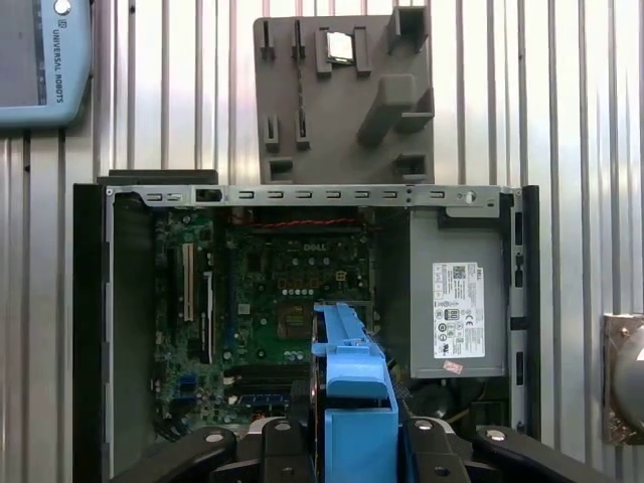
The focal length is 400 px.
(1) Please report the distance between the lens and the surface at x=56, y=307. Use a full sentence.
Solution: The surface at x=56, y=307 sits 46.2 centimetres from the camera.
(2) Please report the distance between the lens and the surface at x=601, y=428. Use a full sentence.
Solution: The surface at x=601, y=428 sits 49.5 centimetres from the camera.
(3) Please report the distance between the lens and the surface at x=228, y=274. Use a full sentence.
Solution: The surface at x=228, y=274 sits 44.7 centimetres from the camera.
(4) Please report the distance between the lens and the surface at x=240, y=232. Use a full sentence.
Solution: The surface at x=240, y=232 sits 45.5 centimetres from the camera.
(5) Please report the distance between the lens and the surface at x=37, y=198. Use a full sentence.
Solution: The surface at x=37, y=198 sits 46.3 centimetres from the camera.
(6) Please report the distance between the lens and the surface at x=158, y=139. Use a full sentence.
Solution: The surface at x=158, y=139 sits 47.2 centimetres from the camera.
(7) How far away from the viewer does the surface at x=416, y=350 sit? Use a full sentence.
Solution: Measured from the camera, the surface at x=416, y=350 is 32.2 centimetres away.
